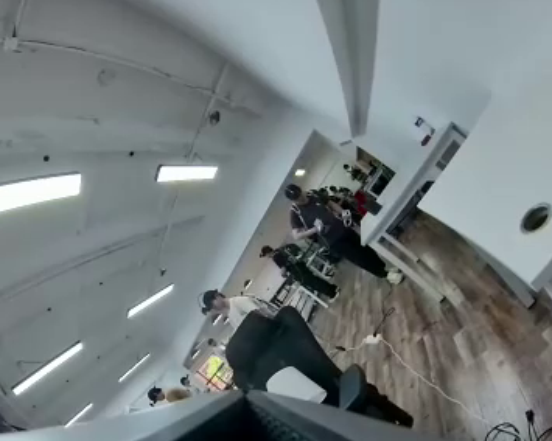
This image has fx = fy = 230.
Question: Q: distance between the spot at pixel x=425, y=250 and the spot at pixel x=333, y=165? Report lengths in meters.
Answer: 3.27 meters

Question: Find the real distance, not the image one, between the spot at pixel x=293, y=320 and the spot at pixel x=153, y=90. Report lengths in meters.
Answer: 2.69 meters

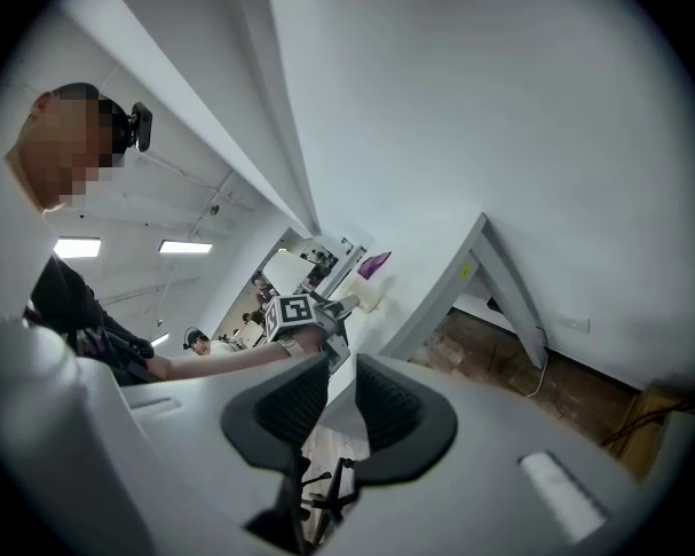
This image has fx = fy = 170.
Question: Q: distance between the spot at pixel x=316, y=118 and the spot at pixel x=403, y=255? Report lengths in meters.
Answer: 0.47 meters

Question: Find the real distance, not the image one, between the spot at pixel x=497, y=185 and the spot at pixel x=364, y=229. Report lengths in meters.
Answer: 0.89 meters

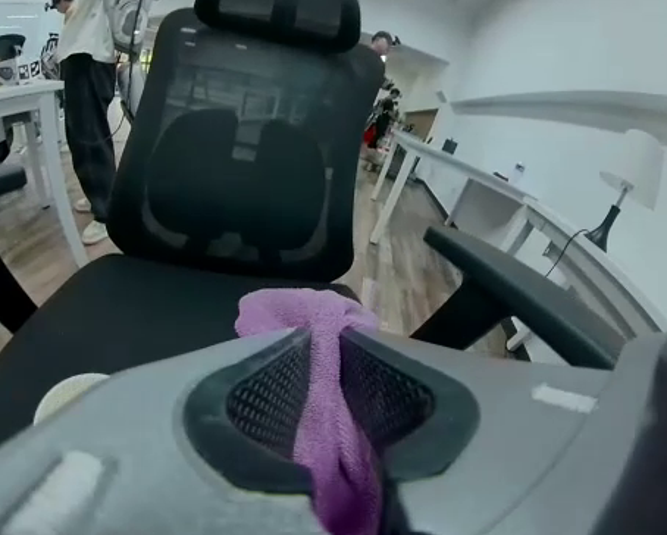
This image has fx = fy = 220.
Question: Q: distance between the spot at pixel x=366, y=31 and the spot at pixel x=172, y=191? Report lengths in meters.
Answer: 3.91 meters

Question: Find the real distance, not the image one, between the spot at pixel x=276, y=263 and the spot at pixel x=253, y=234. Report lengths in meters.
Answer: 0.08 meters

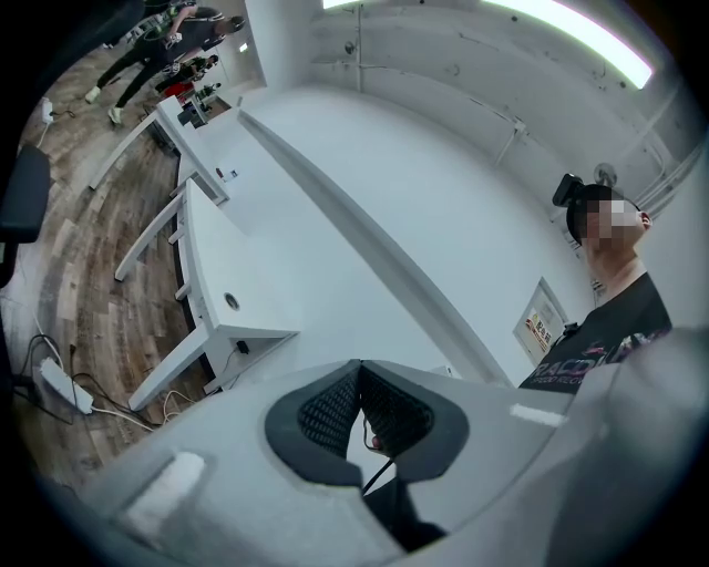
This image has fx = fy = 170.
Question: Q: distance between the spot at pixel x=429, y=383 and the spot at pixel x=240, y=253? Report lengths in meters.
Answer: 0.97 meters

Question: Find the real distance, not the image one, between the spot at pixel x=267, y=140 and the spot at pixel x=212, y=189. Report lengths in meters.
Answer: 1.02 meters

